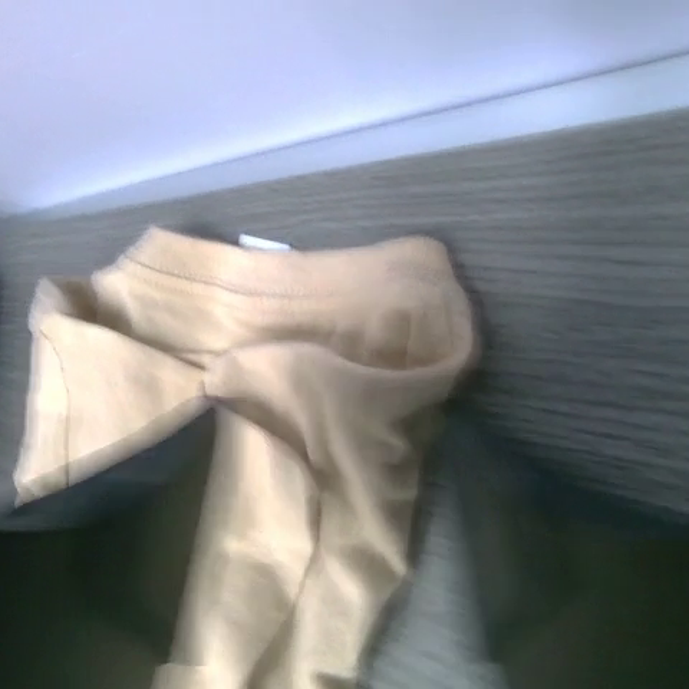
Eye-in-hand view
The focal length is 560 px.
The camera's distance to the tan cloth @ (327, 355) comes out to 14 centimeters.
